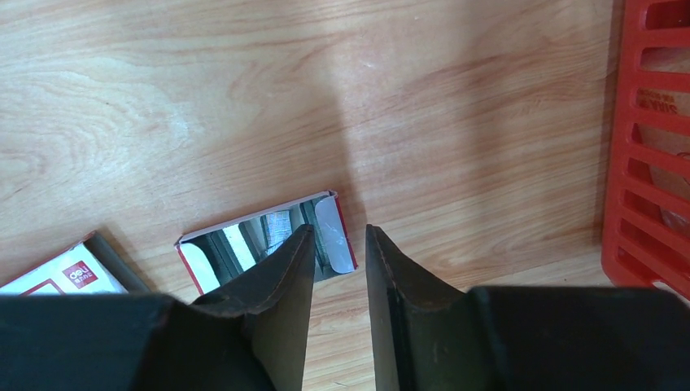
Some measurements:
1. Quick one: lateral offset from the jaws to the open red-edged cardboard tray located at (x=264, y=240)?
2.8cm left.
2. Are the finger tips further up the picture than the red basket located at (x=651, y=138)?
No.
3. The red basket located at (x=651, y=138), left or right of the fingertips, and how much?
12.9cm right.
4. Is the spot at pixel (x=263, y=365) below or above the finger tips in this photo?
Below.
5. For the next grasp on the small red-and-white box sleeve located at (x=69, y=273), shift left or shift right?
Left.
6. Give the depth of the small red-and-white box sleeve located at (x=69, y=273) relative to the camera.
14.0cm.
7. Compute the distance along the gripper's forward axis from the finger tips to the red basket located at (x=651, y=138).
2.3cm.
